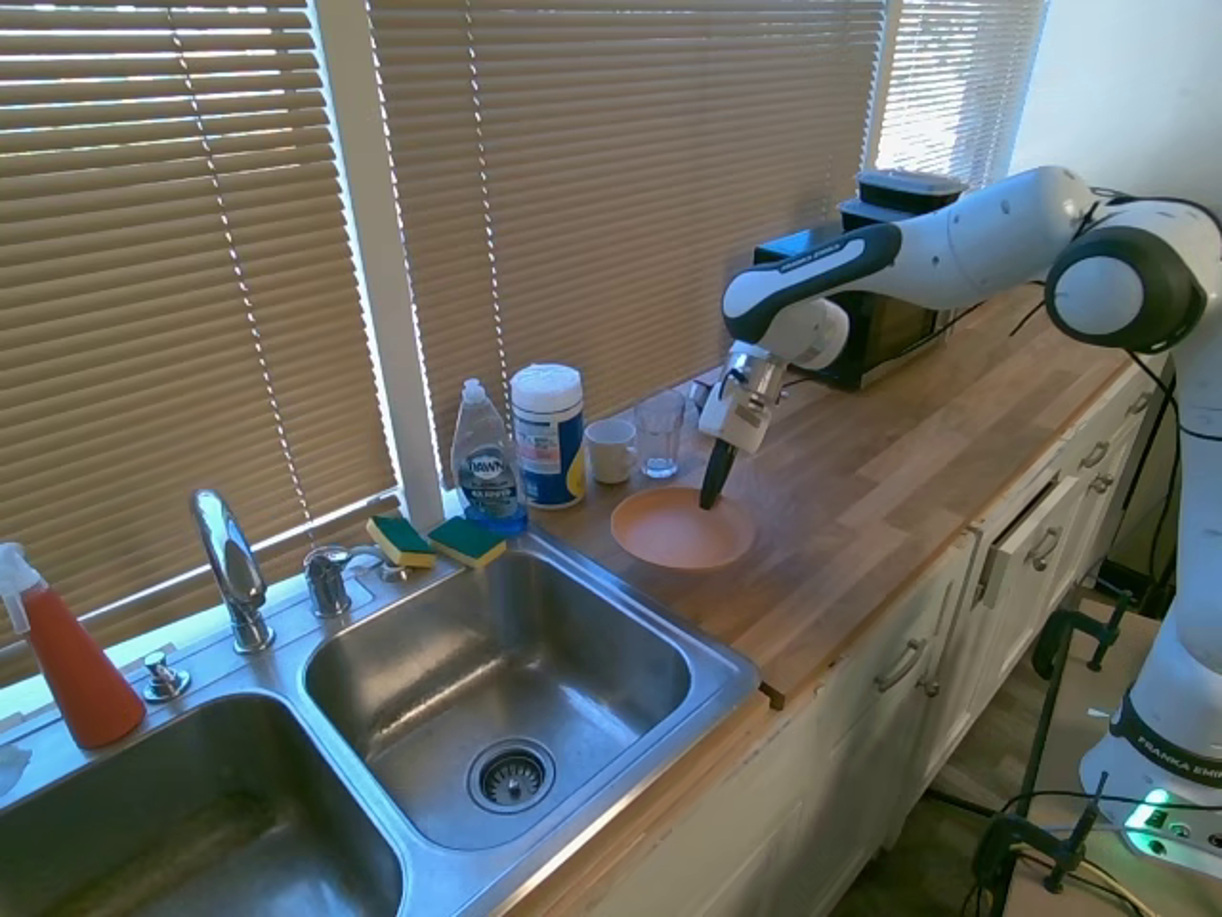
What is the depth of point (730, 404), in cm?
103.3
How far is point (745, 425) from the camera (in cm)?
111.3
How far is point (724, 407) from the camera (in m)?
1.031
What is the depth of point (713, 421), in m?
1.033
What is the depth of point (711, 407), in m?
1.038
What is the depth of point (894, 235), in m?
0.837
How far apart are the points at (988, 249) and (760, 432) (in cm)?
47.1
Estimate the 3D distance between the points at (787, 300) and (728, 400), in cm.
16.3
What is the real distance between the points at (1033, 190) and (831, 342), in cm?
31.2
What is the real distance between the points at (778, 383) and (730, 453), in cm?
12.1
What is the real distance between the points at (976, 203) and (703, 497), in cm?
52.1
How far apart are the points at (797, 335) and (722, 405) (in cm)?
13.3
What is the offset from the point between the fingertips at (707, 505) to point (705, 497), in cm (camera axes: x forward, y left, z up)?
-0.7, 0.4, 1.2
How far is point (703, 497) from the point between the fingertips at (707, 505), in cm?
1.4
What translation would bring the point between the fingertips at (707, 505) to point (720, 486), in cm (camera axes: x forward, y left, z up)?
-0.6, -1.9, 2.8
